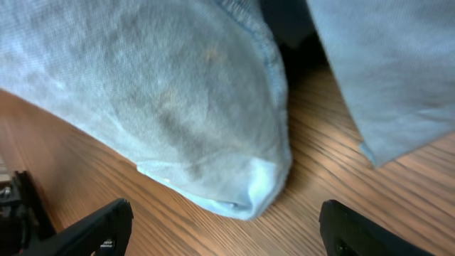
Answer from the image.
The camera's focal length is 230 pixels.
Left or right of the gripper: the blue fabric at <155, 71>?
Left.
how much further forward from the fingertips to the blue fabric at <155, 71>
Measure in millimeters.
36 millimetres.
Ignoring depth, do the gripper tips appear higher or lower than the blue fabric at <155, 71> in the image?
Lower.
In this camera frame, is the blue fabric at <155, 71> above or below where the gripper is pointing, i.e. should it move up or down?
Up.
